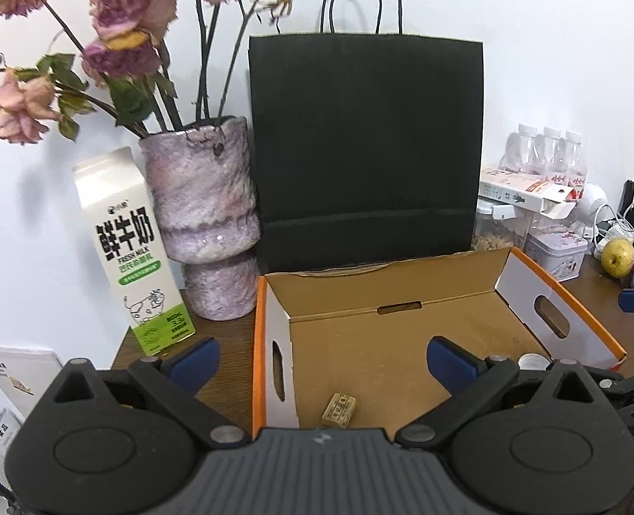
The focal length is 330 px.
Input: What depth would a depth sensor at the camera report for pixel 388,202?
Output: 35 cm
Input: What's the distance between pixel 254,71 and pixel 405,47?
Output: 16 cm
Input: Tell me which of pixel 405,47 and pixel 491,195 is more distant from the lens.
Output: pixel 491,195
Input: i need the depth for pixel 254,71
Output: 28 cm
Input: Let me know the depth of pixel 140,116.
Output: 27 cm
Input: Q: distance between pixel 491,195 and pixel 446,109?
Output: 14 cm
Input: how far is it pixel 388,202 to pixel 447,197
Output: 7 cm
